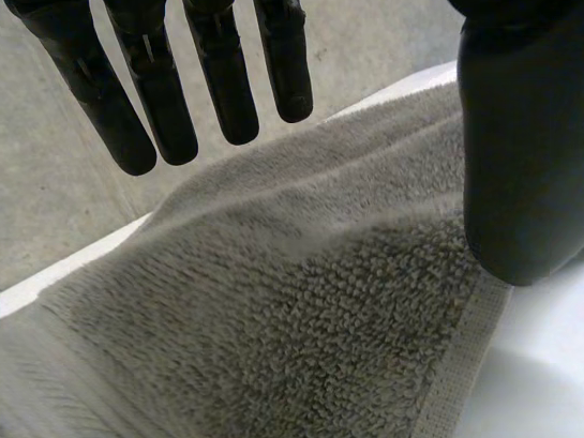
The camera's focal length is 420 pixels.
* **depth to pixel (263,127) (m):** 0.67
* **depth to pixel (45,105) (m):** 0.49
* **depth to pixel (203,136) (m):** 0.61
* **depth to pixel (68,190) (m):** 0.51
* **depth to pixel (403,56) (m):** 0.87
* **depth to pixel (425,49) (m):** 0.91
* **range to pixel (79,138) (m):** 0.52
